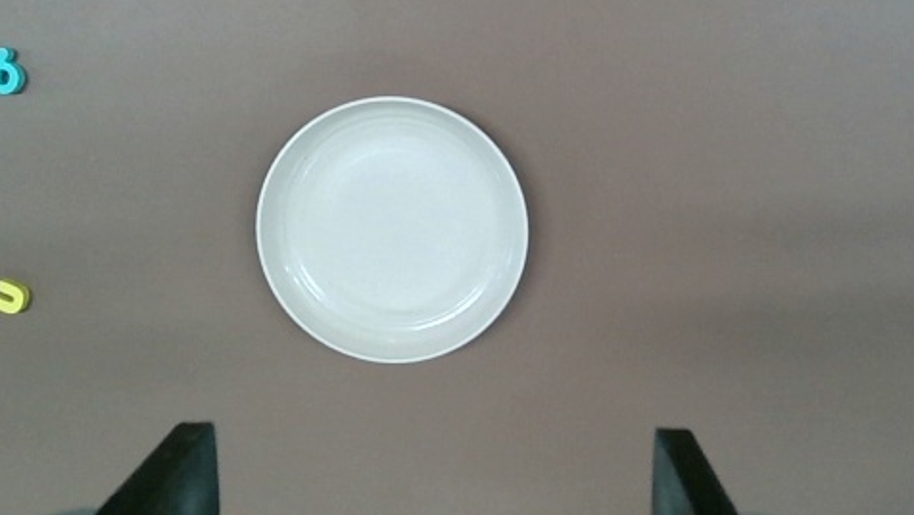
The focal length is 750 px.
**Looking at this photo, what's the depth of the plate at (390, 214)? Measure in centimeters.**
Estimated at 55.9 centimetres.

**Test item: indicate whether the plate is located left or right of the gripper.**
For the plate, it's left.

